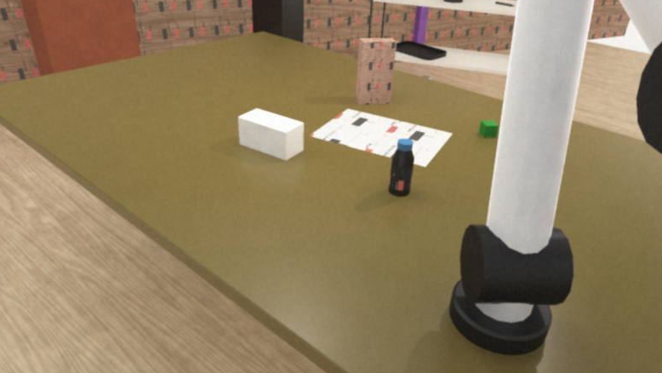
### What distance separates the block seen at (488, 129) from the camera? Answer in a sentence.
The distance from the camera to the block seen at (488, 129) is 124.1 centimeters.

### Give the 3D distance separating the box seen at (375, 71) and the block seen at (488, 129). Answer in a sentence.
From the box seen at (375, 71) to the block seen at (488, 129) it is 34.6 centimeters.

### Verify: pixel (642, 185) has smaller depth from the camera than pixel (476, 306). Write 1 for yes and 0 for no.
0

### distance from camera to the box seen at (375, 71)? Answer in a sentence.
The range from the camera to the box seen at (375, 71) is 137.1 centimeters.

